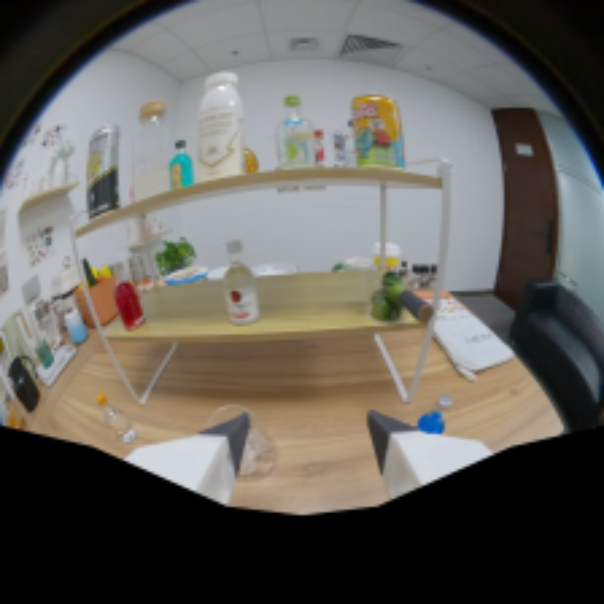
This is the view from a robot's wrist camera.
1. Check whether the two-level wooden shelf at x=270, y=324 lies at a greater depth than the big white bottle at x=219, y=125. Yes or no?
Yes
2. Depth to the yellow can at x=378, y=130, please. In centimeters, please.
About 17.8 cm
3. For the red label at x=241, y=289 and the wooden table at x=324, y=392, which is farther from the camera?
The wooden table
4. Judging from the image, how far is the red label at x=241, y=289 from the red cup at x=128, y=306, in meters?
About 0.180 m
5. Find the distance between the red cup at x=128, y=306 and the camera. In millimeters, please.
About 267 mm
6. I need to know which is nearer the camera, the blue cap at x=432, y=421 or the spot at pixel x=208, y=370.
The blue cap at x=432, y=421
